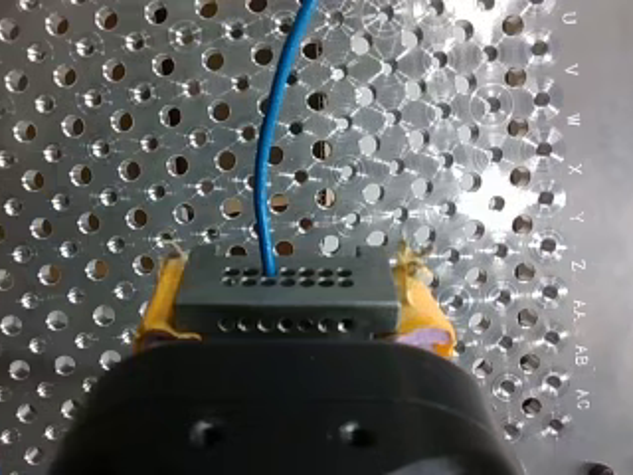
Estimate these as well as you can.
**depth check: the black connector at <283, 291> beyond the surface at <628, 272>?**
No

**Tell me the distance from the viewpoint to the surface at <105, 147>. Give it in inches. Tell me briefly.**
Depth: 9.6 in.

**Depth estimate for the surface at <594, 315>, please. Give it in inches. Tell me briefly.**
The camera is 10.3 in from the surface at <594, 315>.

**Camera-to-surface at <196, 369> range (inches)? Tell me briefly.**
About 3.2 in.

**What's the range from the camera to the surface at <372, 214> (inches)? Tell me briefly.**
9.9 in.

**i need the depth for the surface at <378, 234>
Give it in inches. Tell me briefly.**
Roughly 10.0 in from the viewpoint.

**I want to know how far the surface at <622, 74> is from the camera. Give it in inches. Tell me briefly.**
The depth is 9.8 in.

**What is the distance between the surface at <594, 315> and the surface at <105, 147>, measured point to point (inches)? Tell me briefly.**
Close to 8.6 in.

